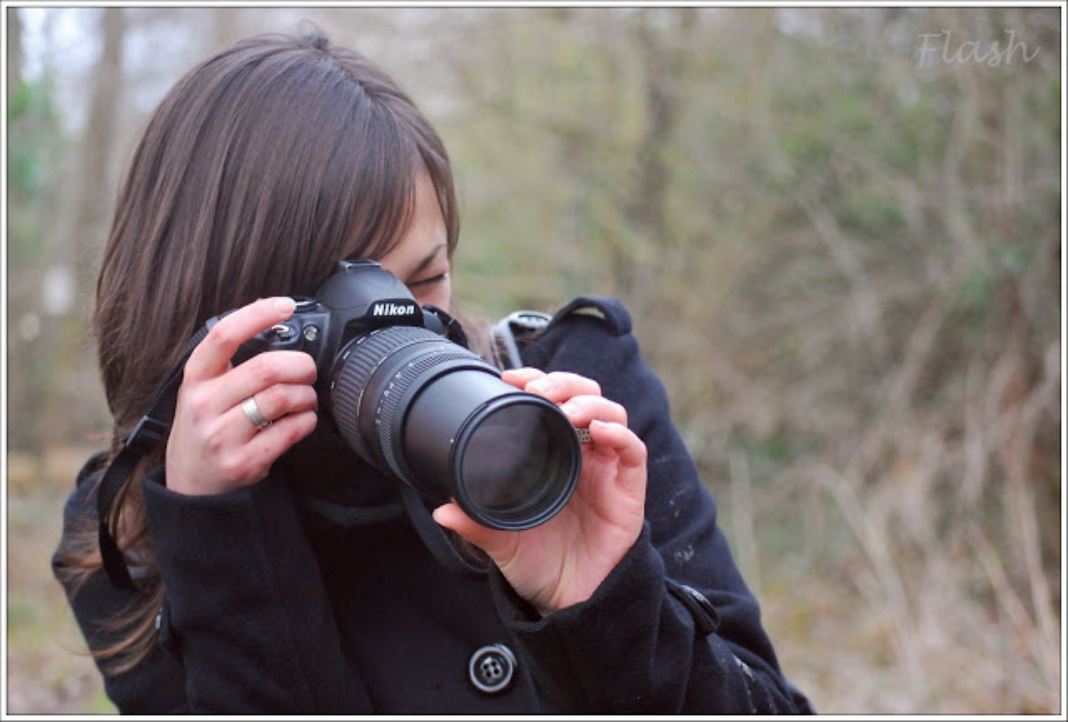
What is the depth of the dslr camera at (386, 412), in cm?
117.0
